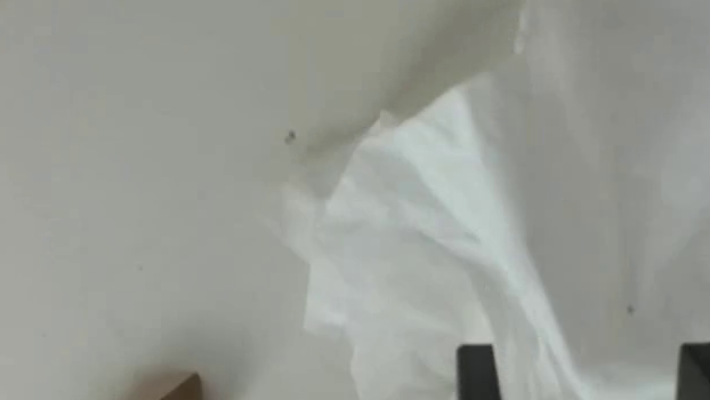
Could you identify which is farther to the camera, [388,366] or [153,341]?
[153,341]

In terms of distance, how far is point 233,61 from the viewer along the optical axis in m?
0.22

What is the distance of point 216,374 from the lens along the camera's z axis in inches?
9.38

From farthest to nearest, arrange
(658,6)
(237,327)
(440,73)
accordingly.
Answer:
1. (237,327)
2. (440,73)
3. (658,6)

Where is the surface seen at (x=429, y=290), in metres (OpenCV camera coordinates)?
(0.019, 0.023, 0.208)

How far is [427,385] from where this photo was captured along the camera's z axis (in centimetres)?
21.4

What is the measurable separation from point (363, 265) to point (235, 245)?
0.127 feet

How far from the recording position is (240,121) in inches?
8.84

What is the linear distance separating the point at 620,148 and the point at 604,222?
0.68 inches

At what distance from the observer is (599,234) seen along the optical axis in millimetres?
191

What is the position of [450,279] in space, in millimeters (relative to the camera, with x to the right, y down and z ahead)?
(24, 20, 205)

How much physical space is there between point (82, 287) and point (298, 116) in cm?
8.3

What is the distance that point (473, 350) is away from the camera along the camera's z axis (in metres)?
0.16

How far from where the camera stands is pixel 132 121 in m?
0.23

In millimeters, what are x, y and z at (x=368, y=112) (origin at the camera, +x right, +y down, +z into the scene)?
(4, -22, 214)

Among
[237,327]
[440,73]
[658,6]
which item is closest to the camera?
[658,6]

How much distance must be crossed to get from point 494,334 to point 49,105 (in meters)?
0.14

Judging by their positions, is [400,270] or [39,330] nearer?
[400,270]

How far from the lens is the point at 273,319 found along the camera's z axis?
0.23 metres

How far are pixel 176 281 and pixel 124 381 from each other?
0.04 metres

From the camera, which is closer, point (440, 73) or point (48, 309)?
point (440, 73)

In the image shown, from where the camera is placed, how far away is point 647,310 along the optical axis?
192 mm

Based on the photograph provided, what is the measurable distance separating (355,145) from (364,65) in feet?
0.07
